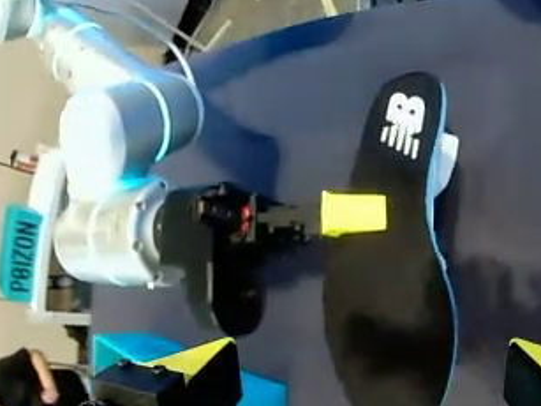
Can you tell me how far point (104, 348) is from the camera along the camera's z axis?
2.122ft

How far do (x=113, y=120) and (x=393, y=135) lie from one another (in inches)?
10.41

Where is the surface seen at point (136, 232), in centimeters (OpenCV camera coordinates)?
(-11.7, 2.4, 30.6)

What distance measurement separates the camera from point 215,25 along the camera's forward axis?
222.2 centimetres

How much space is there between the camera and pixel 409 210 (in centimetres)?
21.3

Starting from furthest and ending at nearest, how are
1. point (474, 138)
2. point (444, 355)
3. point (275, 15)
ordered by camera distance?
point (275, 15)
point (474, 138)
point (444, 355)

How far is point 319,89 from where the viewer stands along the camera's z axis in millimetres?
608

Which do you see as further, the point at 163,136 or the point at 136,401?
the point at 163,136

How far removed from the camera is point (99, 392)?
76 millimetres

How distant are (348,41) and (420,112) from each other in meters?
0.419

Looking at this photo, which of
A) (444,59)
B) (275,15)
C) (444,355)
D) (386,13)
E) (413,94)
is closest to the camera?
(444,355)

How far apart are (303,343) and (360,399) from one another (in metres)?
0.320

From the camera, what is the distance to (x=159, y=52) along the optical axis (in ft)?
7.467

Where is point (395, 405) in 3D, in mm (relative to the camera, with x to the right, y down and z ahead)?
(72, 129, 201)

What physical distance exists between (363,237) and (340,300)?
4.4cm

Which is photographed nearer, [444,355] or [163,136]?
[444,355]

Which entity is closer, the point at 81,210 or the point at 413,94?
the point at 413,94

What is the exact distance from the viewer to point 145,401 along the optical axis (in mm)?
71

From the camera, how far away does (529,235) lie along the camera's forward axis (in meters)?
0.368

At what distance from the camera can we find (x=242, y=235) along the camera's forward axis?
261mm

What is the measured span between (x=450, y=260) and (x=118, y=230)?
1.249 feet

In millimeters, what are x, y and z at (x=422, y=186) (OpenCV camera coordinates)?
(91, -10, 212)

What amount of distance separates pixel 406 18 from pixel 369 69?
114 mm
